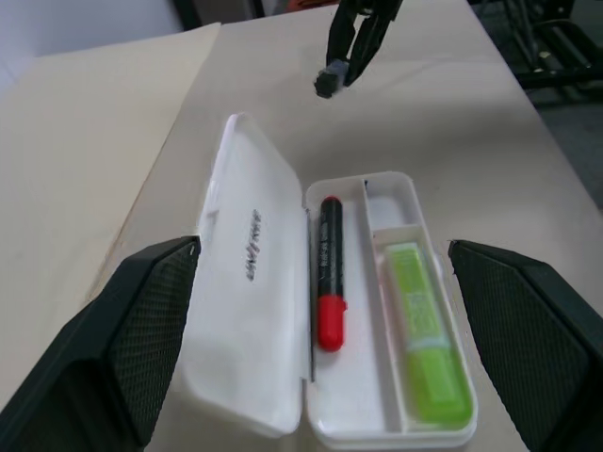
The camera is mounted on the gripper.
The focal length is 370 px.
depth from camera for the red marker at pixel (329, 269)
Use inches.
9.5 inches
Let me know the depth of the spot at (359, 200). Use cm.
29.3 centimeters
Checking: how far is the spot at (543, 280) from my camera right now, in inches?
2.7 inches
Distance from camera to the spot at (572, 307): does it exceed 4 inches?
nope
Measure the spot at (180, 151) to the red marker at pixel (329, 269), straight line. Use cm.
23.7 centimeters
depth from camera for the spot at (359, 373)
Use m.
0.206 meters
